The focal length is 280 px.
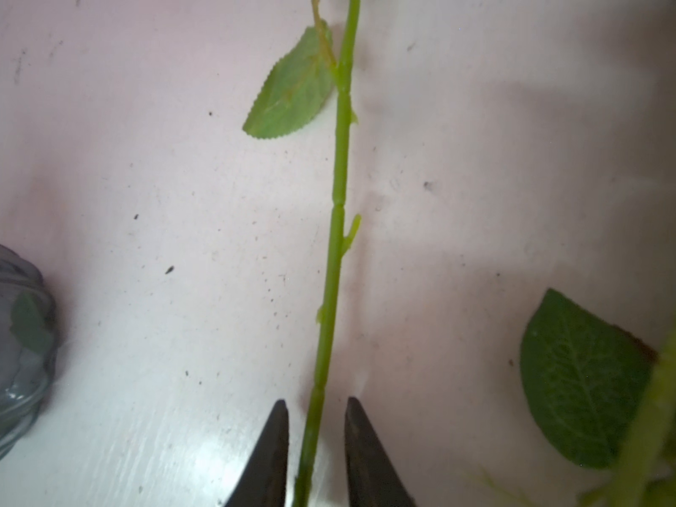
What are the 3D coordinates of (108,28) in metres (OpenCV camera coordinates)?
(-0.128, -0.118, 0.146)

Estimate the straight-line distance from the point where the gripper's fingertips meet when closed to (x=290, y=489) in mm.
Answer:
32

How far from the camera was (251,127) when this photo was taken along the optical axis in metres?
0.121

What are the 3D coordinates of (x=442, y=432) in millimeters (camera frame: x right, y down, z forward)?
(34, 56, 99)

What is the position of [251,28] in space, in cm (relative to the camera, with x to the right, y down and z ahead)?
(-4.2, -10.0, 13.1)

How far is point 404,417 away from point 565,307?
0.059 m

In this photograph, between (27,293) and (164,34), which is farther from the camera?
(164,34)

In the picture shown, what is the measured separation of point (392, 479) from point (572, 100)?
12.7cm

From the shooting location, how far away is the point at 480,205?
0.106m

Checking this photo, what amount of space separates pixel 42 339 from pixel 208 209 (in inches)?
3.51

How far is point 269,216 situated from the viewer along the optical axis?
0.380ft

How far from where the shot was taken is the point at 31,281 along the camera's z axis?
4.44 inches

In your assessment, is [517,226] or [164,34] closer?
[517,226]

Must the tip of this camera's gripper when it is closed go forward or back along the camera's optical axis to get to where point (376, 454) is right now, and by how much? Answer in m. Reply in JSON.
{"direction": "back", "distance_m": 0.024}

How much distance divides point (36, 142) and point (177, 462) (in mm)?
174

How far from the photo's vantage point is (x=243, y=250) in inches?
4.54

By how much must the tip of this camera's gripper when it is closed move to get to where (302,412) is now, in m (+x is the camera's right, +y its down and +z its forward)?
(-0.003, 0.005, 0.011)

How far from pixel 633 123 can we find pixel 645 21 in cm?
3.5

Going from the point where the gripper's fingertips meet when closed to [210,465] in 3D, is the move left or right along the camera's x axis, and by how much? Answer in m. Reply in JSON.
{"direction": "left", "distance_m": 0.040}

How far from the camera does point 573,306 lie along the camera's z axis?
9.0 centimetres

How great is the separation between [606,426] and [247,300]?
0.374 ft

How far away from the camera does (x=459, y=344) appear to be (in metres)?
0.101

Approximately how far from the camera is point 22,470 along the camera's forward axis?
4.59 inches

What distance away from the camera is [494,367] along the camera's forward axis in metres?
0.099
